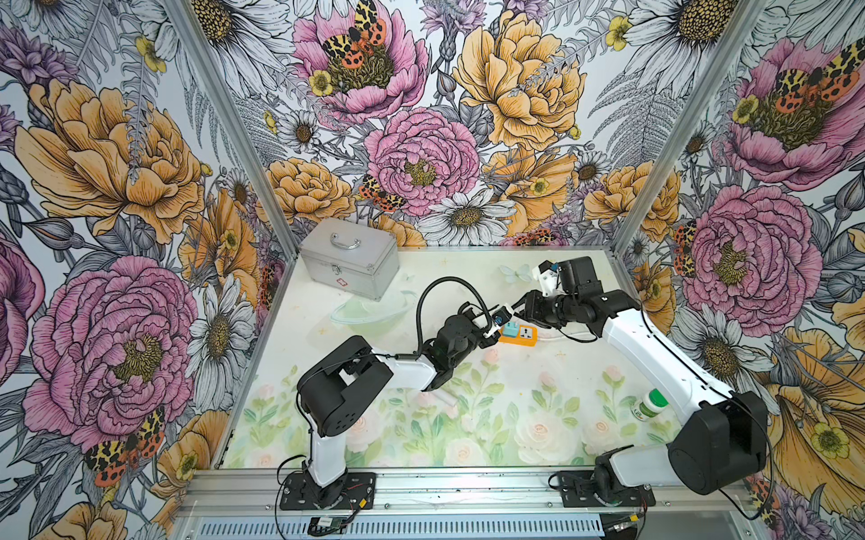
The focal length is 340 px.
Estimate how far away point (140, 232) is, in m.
0.642
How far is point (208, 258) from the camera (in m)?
0.827
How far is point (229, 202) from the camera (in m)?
0.916
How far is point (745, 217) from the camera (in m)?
0.755
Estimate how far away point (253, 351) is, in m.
1.033
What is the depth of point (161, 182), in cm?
69.2
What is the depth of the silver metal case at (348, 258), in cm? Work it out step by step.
Actual span ≈ 20.6 cm
Endpoints: (343, 290), (354, 226)
Span in pixels = sqrt((354 - 343)^2 + (290 - 226)^2) = 65 px
Depth = focal length * actual span / span in pixels = 340 * 20.6 / 65 = 107.8 cm
